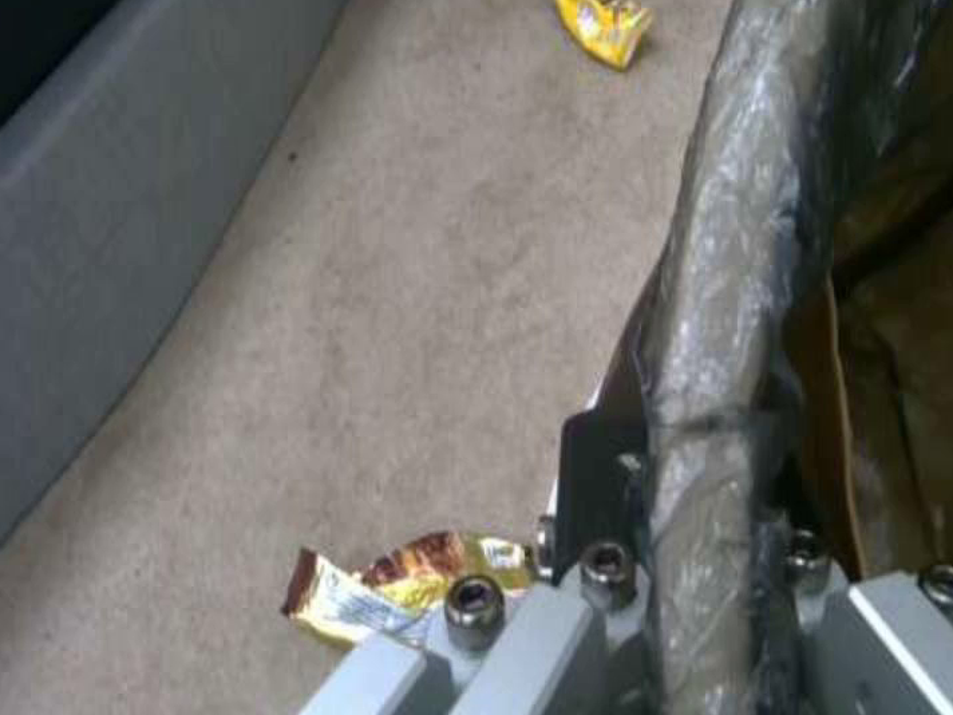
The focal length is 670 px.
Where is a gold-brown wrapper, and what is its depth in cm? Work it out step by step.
Position in the image: (391, 596)
Edge pixels: (281, 608), (532, 575)
Apparent size = sqrt((532 - 281)^2 + (608 - 575)^2) = 253 px
Real size ≈ 18.0 cm
Depth = focal length * real size / apparent size = 670 * 18.0 / 253 = 47.7 cm
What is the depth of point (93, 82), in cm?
55.6
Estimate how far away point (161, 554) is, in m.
0.56
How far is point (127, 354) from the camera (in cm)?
64.7
